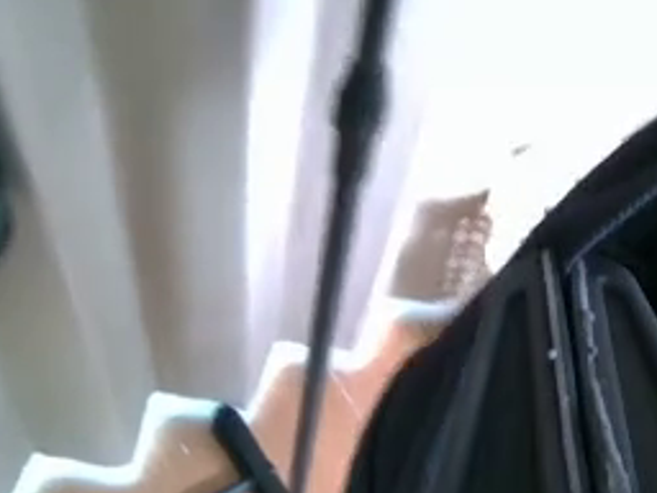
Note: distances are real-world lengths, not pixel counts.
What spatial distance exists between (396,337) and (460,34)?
0.660m

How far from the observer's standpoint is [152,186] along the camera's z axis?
82.3 centimetres

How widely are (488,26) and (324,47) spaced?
0.183 meters

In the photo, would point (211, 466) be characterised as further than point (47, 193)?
Yes

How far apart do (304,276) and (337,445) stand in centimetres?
30.0

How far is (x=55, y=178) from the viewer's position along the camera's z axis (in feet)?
2.412

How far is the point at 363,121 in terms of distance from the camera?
513 mm

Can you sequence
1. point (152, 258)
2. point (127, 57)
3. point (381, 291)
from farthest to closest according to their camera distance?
point (381, 291) → point (152, 258) → point (127, 57)

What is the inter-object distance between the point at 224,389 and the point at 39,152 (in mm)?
563

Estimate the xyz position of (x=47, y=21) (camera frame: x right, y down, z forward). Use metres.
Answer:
(-0.183, -0.150, 0.626)

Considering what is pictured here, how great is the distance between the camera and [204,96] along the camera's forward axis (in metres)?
0.733

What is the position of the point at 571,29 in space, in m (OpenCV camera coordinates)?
(0.279, -0.250, 0.947)

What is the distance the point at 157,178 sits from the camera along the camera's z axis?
0.812 m

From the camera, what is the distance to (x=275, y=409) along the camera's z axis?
4.215 feet

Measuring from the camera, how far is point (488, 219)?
121.9 cm

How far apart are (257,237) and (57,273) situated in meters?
0.206

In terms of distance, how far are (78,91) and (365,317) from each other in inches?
24.86

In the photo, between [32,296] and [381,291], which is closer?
[32,296]

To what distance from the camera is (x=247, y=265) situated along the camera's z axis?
3.098 ft

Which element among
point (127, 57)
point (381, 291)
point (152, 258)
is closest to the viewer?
point (127, 57)

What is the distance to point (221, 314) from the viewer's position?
102.6 cm

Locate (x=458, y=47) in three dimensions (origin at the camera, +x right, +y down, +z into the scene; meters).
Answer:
(0.133, -0.201, 0.856)
